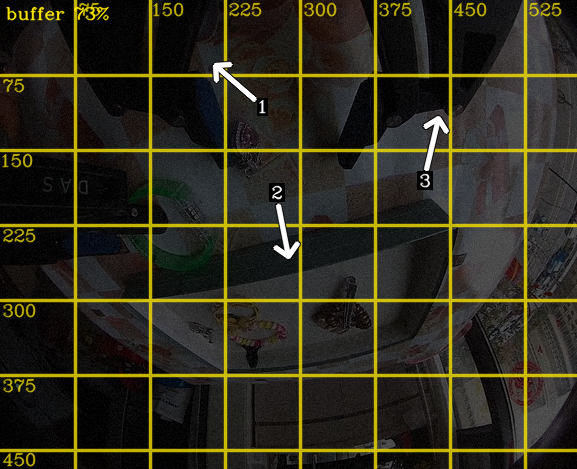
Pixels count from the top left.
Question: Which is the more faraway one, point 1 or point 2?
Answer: Point 2.

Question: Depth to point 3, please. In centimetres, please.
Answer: About 11.0 cm.

